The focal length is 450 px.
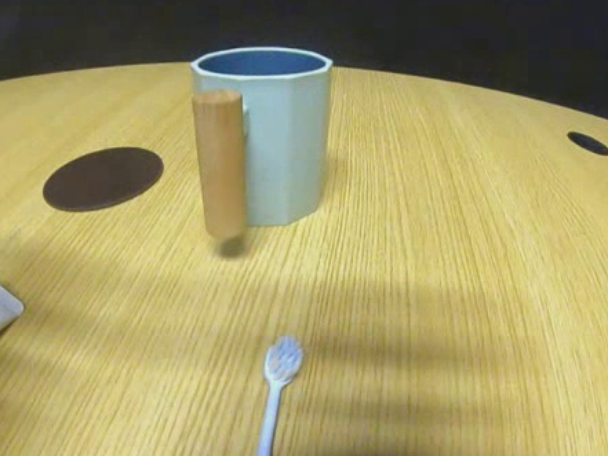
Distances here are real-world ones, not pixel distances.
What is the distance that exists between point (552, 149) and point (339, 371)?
349mm

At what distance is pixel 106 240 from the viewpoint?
0.742ft

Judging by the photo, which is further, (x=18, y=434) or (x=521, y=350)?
(x=521, y=350)

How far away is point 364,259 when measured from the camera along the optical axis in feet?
0.73

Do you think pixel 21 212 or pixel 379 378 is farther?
pixel 21 212

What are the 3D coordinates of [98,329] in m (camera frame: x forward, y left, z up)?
(0.175, 0.090, -0.049)

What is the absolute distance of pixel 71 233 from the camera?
230 mm

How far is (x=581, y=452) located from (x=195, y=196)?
257 mm

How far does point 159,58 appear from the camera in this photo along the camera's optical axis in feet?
1.76

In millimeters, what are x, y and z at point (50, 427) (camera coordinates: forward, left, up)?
(132, 96, -85)

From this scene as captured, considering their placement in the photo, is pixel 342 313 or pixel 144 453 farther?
pixel 342 313

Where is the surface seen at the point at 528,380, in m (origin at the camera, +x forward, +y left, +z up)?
(0.165, -0.101, -0.070)

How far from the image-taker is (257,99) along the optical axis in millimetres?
189

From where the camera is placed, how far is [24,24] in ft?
1.55

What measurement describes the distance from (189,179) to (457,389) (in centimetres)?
21.1

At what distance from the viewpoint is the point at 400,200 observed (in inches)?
10.75

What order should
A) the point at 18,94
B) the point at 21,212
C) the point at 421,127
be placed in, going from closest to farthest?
the point at 21,212 < the point at 421,127 < the point at 18,94

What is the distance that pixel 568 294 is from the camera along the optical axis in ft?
0.69

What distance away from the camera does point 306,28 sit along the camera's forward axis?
49.7cm

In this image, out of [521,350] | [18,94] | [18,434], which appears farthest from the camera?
[18,94]

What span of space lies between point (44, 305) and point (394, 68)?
51.2cm

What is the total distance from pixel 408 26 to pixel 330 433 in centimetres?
51.1

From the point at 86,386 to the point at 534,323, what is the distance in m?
0.21
